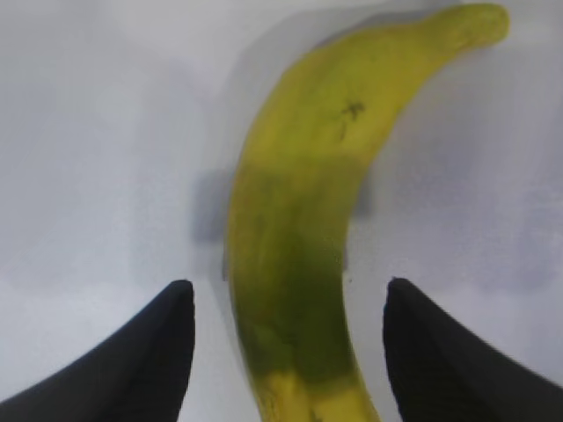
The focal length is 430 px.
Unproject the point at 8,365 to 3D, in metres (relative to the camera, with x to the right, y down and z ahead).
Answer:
(-0.088, 0.055, 0.141)

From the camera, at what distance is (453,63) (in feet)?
0.444

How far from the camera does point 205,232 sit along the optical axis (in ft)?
0.453

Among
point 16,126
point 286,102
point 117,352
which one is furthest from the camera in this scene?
point 16,126

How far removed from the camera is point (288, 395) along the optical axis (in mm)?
108

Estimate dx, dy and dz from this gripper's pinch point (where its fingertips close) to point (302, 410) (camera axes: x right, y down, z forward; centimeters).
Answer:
(0.3, 2.1, -1.3)

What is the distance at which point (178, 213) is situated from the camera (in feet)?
0.449

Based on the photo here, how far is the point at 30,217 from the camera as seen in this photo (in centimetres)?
13.5

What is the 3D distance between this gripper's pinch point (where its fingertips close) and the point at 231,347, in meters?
0.035

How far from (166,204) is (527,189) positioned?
0.381 feet

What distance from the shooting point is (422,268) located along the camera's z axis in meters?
0.143

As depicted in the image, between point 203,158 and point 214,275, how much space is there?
0.038 meters

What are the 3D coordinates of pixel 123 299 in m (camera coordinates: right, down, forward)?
(-0.051, 0.033, 0.140)

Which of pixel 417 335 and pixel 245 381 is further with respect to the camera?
pixel 245 381

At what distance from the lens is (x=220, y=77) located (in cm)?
13.2

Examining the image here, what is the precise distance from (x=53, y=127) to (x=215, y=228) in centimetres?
5.7

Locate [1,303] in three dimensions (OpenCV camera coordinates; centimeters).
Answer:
(-8.9, 3.4, 13.8)

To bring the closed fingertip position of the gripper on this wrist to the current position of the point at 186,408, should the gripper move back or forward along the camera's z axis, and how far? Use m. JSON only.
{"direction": "forward", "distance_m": 0.026}

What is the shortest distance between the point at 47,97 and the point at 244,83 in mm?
58

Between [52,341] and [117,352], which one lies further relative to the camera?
[52,341]

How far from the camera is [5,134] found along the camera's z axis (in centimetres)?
13.1

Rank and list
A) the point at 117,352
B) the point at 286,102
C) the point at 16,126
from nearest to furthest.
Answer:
1. the point at 117,352
2. the point at 286,102
3. the point at 16,126

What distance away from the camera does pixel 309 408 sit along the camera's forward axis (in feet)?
0.353

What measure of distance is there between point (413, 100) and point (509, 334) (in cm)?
8.6

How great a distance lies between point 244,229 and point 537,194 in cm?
9.9

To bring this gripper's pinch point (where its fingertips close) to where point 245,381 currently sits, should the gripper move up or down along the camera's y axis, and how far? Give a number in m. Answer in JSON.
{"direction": "down", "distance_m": 0.030}
